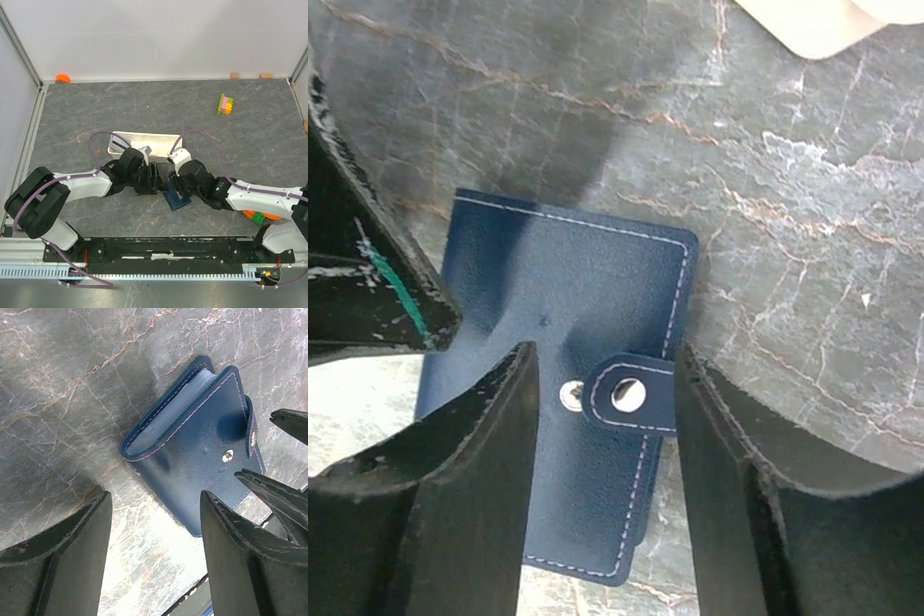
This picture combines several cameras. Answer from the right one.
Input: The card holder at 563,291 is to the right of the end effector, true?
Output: Nope.
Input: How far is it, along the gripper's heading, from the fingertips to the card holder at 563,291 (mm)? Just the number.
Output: 29
